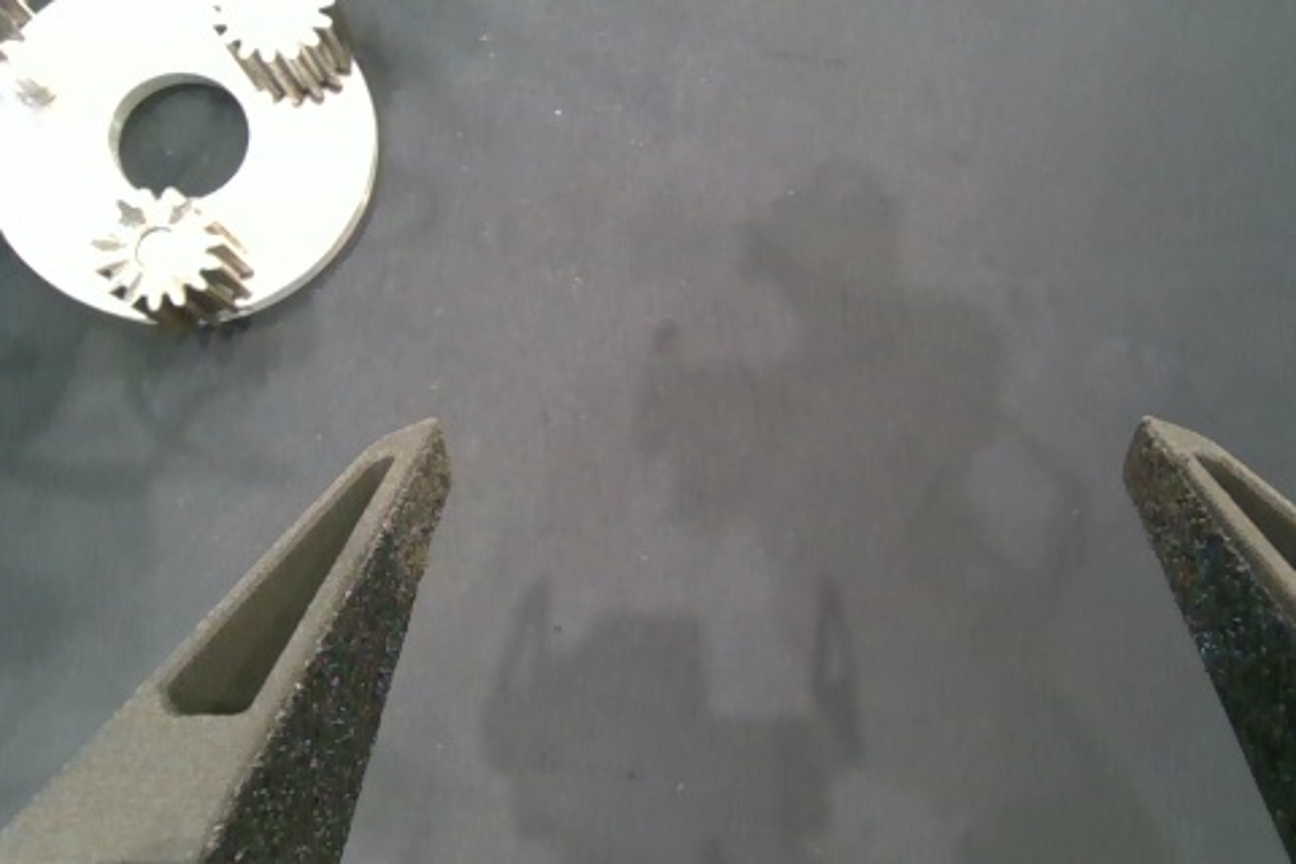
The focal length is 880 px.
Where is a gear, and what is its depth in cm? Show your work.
Location: (174, 268)
Edges: (119, 226), (235, 300)
Span in pixels = sqrt((235 - 119)^2 + (300 - 226)^2) = 138 px
Physical span: about 4.5 cm
Depth = focal length * physical span / span in pixels = 880 * 4.5 / 138 = 28.7 cm
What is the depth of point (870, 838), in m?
0.315
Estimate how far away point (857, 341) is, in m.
0.337
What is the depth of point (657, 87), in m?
0.342
